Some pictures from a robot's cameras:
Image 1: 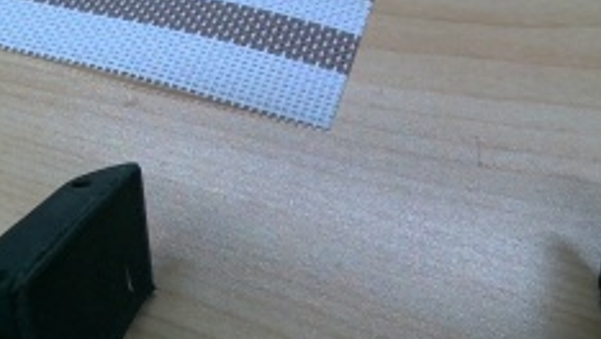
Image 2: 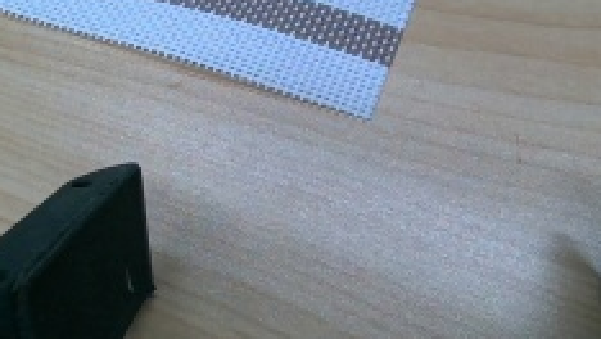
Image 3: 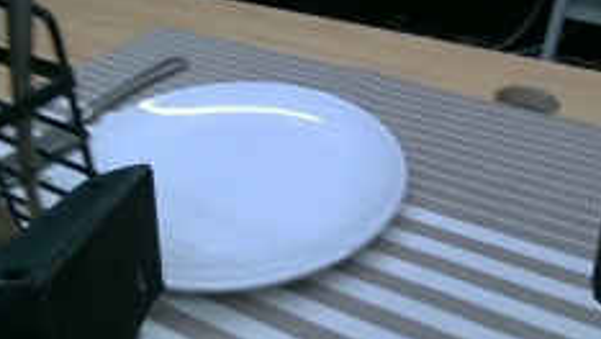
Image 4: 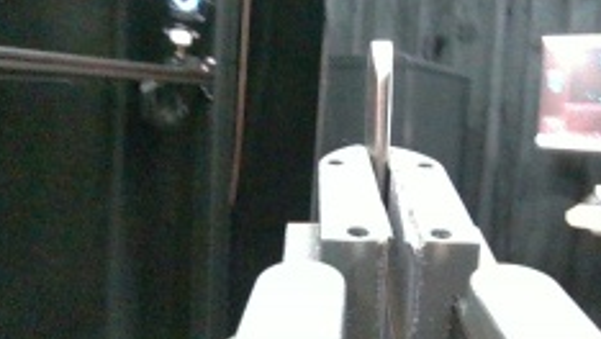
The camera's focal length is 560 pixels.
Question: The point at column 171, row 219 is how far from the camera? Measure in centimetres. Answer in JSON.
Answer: {"answer_cm": 160.0}

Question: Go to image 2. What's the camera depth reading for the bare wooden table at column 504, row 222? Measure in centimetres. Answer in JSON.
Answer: {"answer_cm": 10.6}

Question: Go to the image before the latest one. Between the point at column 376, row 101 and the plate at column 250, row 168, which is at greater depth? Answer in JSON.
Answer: {"answer": "point at column 376, row 101"}

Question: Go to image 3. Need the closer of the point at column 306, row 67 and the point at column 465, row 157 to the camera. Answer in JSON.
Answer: {"answer": "point at column 465, row 157"}

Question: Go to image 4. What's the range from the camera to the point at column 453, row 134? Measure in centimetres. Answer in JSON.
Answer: {"answer_cm": 197.8}

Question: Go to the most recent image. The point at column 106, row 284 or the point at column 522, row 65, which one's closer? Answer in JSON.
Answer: {"answer": "point at column 106, row 284"}

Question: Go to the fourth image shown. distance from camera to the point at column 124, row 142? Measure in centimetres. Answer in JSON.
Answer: {"answer_cm": 144.6}

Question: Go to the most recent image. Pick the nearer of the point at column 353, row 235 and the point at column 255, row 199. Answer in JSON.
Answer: {"answer": "point at column 353, row 235"}

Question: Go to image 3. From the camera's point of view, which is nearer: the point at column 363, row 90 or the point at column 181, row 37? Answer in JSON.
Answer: {"answer": "point at column 363, row 90"}

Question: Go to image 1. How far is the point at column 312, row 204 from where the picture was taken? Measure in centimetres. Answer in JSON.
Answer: {"answer_cm": 10.9}

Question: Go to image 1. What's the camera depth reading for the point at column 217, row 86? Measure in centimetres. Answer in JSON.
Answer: {"answer_cm": 12.2}

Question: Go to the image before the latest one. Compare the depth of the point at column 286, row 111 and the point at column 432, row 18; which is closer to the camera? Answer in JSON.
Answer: {"answer": "point at column 286, row 111"}

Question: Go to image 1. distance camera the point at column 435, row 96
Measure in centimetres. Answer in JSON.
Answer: {"answer_cm": 11.9}

